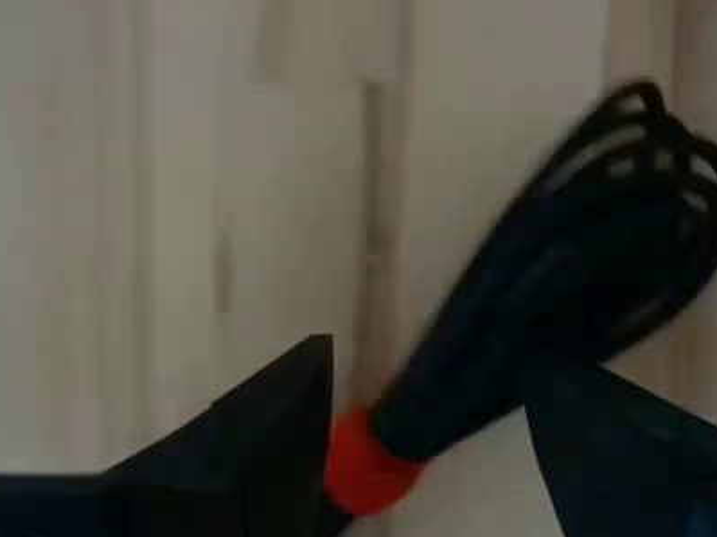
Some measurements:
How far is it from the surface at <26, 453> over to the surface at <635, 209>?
18.7 cm
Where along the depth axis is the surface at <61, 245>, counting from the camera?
17.1 cm
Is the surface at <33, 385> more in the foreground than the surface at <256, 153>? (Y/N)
N
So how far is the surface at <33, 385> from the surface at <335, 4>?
14.2 cm
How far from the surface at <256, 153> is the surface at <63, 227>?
6.4 cm
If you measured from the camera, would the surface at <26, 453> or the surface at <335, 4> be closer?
the surface at <335, 4>
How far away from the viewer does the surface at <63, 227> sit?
17.0 cm
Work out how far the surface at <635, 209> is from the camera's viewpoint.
11.6 cm
